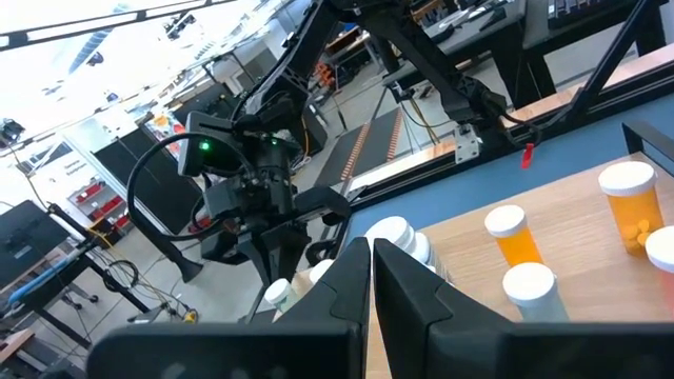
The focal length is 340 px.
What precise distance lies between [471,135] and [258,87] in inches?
20.61

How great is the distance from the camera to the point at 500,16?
0.95 meters

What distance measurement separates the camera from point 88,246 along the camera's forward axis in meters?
2.98

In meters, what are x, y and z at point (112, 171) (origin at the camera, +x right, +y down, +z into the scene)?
(-2.868, -0.271, 4.254)

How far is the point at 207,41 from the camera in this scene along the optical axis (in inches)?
191.82

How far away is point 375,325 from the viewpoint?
30.3cm

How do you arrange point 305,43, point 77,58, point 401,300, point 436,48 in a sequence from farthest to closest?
1. point 77,58
2. point 436,48
3. point 305,43
4. point 401,300

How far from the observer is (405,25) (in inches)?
20.75

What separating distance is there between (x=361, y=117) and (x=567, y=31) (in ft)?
12.57

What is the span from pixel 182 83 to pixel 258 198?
5.18 m

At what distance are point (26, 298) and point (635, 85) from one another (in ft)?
12.33

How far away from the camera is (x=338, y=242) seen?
0.77 metres

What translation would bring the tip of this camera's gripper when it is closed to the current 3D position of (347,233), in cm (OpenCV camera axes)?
(0.6, 7.5, 68.5)

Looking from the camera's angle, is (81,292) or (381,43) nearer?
(381,43)

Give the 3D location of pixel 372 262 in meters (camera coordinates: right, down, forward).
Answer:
(0.009, 0.019, 0.092)

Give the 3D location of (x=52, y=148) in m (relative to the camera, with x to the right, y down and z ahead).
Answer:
(-3.350, -0.508, 3.921)

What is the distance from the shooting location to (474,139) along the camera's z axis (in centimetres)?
75.3

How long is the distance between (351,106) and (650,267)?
5032 mm

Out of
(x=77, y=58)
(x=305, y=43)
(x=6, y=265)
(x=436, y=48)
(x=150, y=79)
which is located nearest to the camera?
(x=305, y=43)

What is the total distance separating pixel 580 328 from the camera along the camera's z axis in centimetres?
3.5

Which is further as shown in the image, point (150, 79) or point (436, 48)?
point (150, 79)

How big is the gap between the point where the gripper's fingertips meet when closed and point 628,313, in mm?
192

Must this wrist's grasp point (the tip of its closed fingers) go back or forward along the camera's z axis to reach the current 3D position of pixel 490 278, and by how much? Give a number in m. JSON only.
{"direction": "forward", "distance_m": 0.166}

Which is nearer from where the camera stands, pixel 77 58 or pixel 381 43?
pixel 381 43

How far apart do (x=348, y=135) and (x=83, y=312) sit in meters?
3.44

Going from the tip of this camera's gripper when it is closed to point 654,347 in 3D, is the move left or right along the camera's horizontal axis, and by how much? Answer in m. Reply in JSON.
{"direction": "right", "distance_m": 0.023}

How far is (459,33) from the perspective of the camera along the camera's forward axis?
3.481 feet
